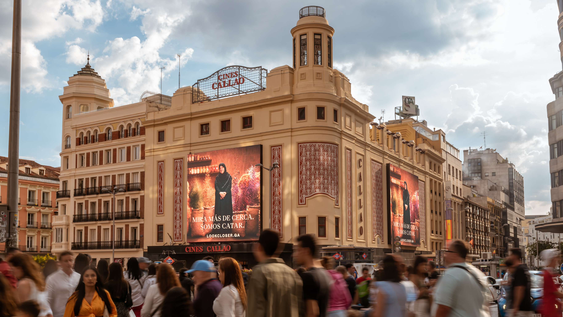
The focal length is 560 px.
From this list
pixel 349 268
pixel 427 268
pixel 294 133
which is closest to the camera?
pixel 427 268

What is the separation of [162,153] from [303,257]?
46362 mm

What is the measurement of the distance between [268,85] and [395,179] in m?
17.3

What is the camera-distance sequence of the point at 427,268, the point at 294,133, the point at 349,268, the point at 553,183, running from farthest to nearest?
the point at 553,183 → the point at 294,133 → the point at 349,268 → the point at 427,268

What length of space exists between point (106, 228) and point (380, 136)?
28.2 m

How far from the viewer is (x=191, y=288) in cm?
1166

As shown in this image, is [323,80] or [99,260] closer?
[99,260]

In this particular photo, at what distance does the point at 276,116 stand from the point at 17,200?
3581cm

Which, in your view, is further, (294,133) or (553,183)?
(553,183)

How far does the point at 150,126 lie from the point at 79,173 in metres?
10.7

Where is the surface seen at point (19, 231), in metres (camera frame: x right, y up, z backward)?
(-29.56, -8.20, -63.09)

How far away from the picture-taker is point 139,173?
5353 centimetres

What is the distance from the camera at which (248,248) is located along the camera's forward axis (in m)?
43.7

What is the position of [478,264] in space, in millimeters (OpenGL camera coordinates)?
(19990, -10710, -56812)

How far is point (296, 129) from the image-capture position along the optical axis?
44.3 meters

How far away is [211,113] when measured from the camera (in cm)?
4888

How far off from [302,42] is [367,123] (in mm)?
10028

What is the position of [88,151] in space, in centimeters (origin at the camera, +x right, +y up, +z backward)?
(-1979, 69, -5747)

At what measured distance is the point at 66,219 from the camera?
186 ft

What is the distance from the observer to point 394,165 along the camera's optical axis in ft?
186

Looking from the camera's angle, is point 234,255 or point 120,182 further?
point 120,182

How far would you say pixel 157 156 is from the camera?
51844 millimetres

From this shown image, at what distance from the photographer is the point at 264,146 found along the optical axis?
1812 inches
